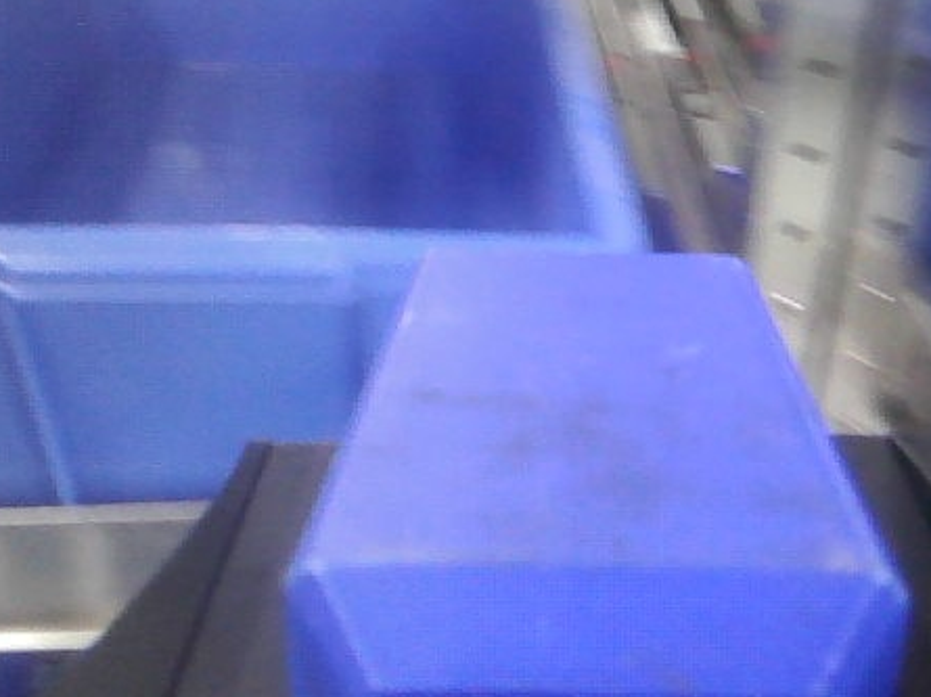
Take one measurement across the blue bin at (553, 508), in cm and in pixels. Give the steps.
Actual span ≈ 3.8 cm
Edges: (316, 508), (860, 508)
Span in pixels = 860 - 316 = 544 px
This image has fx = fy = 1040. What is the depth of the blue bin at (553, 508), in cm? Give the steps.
Distance = focal length · actual span / span in pixels = 1040 · 3.8 / 544 = 7.3 cm
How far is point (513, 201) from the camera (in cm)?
69.4
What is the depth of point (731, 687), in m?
0.062
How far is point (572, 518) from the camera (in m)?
0.072
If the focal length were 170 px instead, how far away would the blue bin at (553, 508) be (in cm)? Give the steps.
Distance = focal length · actual span / span in pixels = 170 · 3.8 / 544 = 1.2 cm
